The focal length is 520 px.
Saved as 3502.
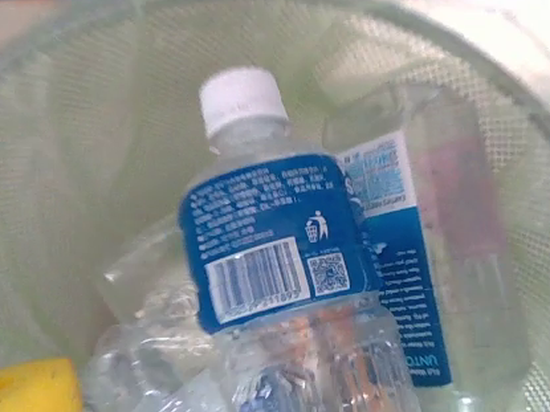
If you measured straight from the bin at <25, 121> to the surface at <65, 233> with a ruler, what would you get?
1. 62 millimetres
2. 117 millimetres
1.
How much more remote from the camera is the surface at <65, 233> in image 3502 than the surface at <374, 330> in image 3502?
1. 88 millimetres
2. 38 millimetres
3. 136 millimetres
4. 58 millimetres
1.
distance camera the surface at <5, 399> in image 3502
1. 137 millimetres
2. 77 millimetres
2.
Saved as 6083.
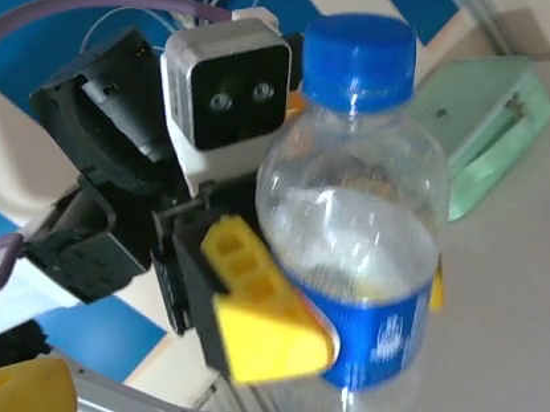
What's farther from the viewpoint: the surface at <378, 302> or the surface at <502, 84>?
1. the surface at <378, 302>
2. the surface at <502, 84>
2.
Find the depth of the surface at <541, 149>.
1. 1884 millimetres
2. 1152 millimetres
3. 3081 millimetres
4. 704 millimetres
4.
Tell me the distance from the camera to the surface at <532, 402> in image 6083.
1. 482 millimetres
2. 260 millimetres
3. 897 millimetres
1.
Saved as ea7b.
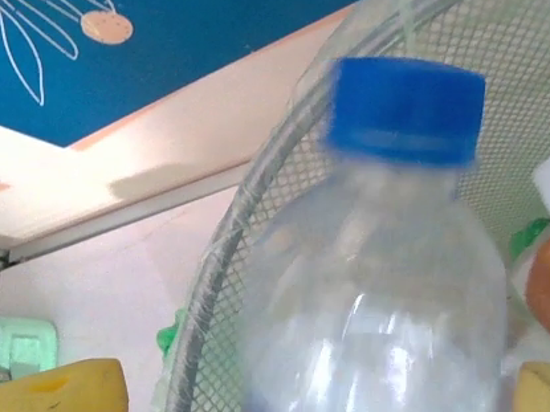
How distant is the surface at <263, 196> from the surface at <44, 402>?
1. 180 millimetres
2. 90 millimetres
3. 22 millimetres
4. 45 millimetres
2.
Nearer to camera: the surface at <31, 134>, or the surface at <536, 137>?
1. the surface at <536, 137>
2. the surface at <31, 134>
1.
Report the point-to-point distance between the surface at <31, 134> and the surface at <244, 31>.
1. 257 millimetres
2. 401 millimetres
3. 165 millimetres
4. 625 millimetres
1.
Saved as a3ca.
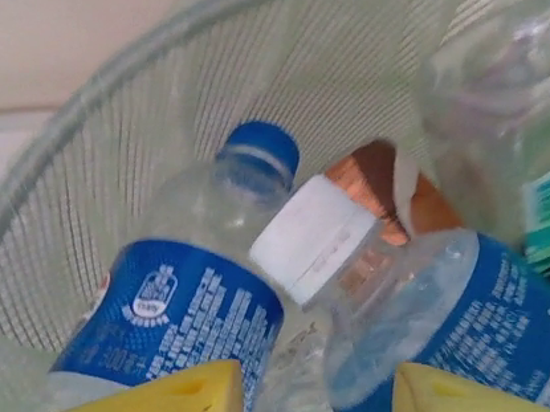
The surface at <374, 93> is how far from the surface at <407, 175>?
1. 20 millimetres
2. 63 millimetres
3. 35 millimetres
3.
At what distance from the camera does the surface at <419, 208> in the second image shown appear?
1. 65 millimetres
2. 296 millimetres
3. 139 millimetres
3.
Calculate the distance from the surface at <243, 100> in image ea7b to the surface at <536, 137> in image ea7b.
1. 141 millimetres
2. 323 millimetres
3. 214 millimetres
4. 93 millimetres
2.
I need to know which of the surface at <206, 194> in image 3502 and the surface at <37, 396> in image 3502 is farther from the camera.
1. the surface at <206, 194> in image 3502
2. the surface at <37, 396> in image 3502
1.
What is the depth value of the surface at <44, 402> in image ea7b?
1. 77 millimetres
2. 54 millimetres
1.
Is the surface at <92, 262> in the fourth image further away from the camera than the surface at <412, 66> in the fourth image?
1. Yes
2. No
2.
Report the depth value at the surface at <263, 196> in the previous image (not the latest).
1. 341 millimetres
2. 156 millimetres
2.
